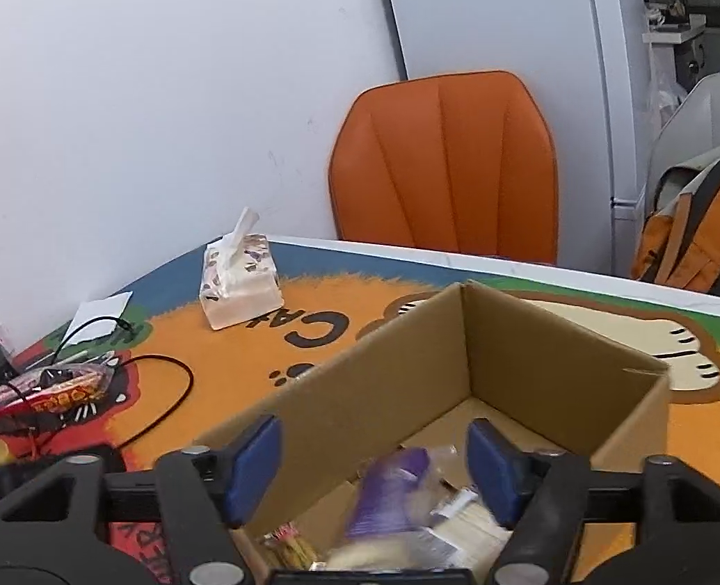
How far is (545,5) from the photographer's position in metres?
0.898

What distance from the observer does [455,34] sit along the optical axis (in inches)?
41.30

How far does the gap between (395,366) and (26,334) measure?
0.646 m

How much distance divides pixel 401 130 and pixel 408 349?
2.783 ft

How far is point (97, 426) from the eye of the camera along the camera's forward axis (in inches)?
18.18

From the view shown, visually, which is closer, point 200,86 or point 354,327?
point 354,327

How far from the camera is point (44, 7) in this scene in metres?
0.600

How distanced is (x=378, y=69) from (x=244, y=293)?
80.4 centimetres

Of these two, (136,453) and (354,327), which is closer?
(136,453)

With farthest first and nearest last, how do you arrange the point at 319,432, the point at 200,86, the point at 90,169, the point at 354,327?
the point at 200,86 > the point at 90,169 > the point at 354,327 > the point at 319,432

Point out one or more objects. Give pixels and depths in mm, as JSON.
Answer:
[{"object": "orange chair", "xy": [446, 163], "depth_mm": 1086}, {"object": "open cardboard box", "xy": [557, 372], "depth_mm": 297}, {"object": "purple snack pack", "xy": [385, 493], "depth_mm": 242}]

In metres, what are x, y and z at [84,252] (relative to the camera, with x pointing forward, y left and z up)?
(0.741, 0.436, 0.065)

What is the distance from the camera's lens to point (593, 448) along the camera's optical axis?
0.290m

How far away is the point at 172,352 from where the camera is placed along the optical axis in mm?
559

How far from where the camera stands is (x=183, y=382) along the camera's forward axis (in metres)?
0.501

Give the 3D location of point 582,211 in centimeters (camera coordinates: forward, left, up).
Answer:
(108.0, -49.6, 18.2)

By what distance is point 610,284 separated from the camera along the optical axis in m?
0.486

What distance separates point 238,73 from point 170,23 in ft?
0.550
